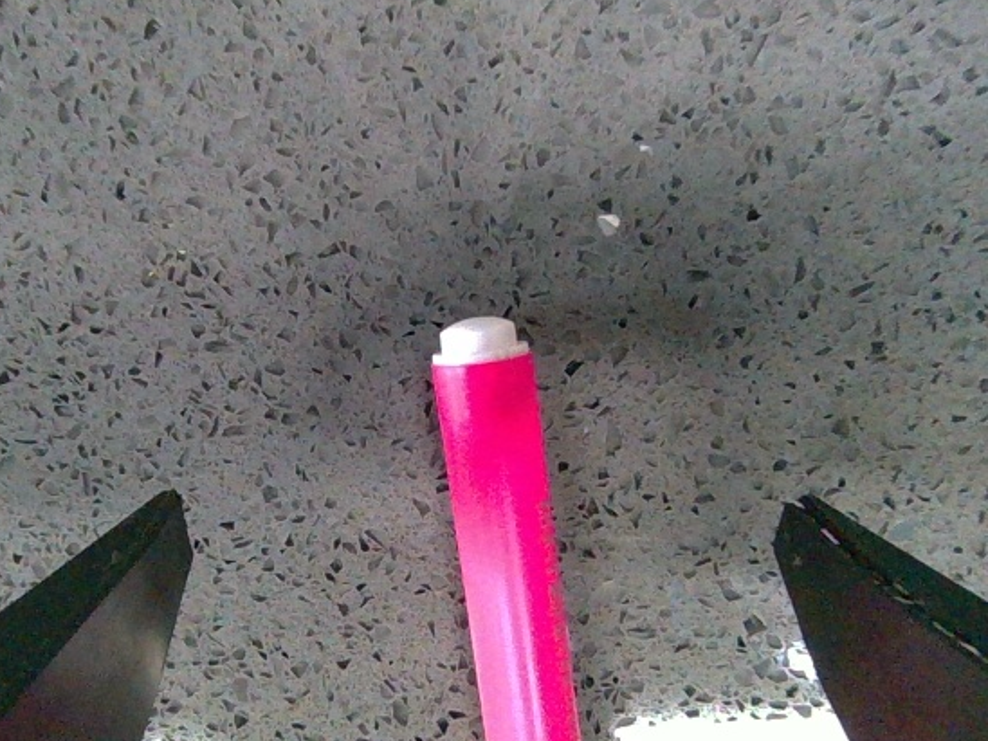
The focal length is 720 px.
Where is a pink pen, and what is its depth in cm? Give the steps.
Position in the image: (505, 545)
Opposite edges: (459, 557), (553, 544)
Apparent size = sqrt((553 - 459)**2 + (557 - 544)**2) = 95 px
True size ~ 1.5 cm
Depth = focal length * true size / apparent size = 720 * 1.5 / 95 = 11.4 cm
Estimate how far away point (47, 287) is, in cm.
12.3
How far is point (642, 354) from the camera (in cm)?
11.5
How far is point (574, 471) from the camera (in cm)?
11.7
